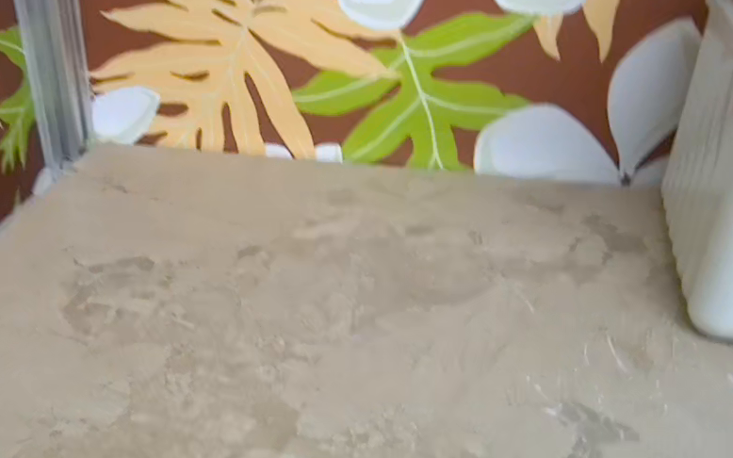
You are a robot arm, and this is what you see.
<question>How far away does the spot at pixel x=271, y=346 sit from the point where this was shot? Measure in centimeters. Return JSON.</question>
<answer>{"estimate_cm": 32.2}</answer>
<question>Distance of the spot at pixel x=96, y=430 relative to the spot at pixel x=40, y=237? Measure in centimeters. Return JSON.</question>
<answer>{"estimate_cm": 17.9}</answer>
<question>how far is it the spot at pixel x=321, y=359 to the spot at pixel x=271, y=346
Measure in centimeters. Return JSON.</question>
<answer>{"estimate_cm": 2.7}</answer>
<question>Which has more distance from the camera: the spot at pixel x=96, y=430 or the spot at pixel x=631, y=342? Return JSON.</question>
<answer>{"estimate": "spot at pixel x=631, y=342"}</answer>
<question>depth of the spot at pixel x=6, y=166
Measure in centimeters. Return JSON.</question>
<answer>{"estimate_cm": 48.3}</answer>
